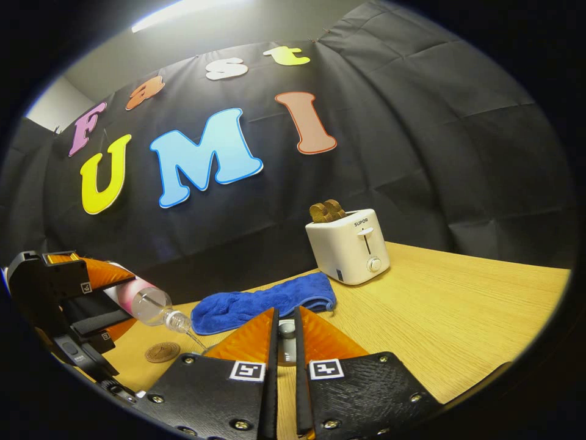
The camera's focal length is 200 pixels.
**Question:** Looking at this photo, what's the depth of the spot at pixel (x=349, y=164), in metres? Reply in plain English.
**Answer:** From the lens, the spot at pixel (x=349, y=164) is about 0.677 metres away.

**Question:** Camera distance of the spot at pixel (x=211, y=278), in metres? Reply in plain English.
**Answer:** The estimated depth of the spot at pixel (x=211, y=278) from the camera is 0.553 metres.

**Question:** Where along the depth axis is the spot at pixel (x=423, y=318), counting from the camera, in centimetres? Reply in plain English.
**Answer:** The spot at pixel (x=423, y=318) is at a depth of 18.6 centimetres.

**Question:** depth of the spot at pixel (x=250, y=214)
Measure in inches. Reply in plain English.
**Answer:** The range from the camera to the spot at pixel (x=250, y=214) is 22.9 inches.

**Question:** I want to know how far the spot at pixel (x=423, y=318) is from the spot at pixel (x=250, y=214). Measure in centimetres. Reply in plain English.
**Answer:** The vector from the spot at pixel (x=423, y=318) to the spot at pixel (x=250, y=214) has a length of 52.6 centimetres.

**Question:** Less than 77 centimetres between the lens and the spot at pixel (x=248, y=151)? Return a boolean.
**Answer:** True

